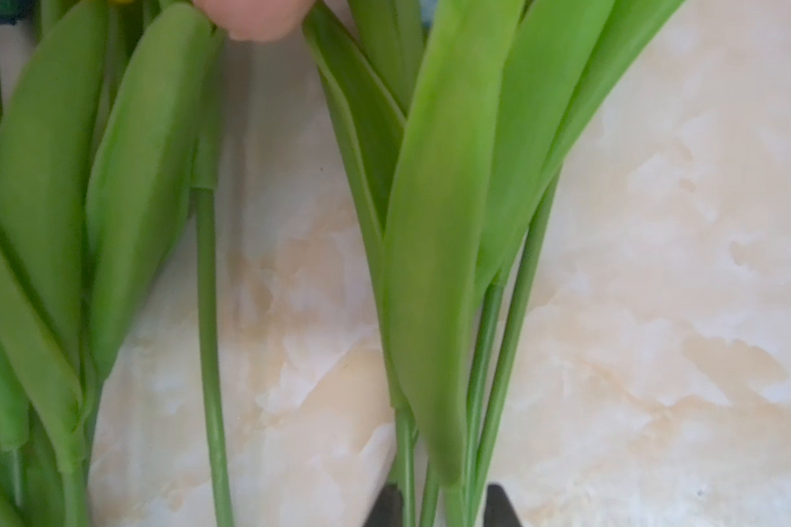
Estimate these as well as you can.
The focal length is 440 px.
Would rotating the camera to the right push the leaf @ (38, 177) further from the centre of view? yes
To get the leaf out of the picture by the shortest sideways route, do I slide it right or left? left
